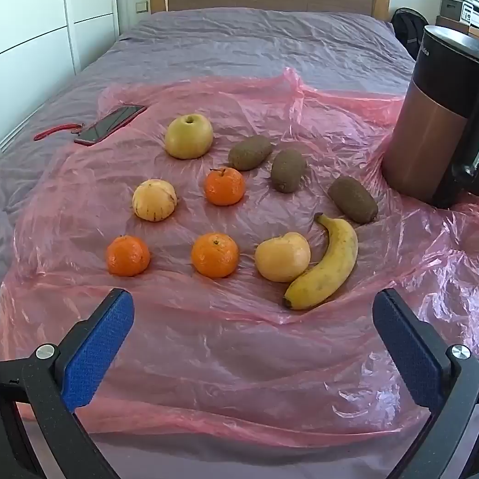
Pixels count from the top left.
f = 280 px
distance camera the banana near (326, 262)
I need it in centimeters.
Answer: about 25.7 cm
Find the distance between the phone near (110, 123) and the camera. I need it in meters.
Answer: about 0.502 m
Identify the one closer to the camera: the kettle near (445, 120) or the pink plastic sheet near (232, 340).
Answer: the pink plastic sheet
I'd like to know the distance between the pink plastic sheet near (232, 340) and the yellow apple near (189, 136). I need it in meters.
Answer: about 0.283 m
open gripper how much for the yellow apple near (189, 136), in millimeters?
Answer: about 75 mm
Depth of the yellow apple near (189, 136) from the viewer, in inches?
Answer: about 15.1 in
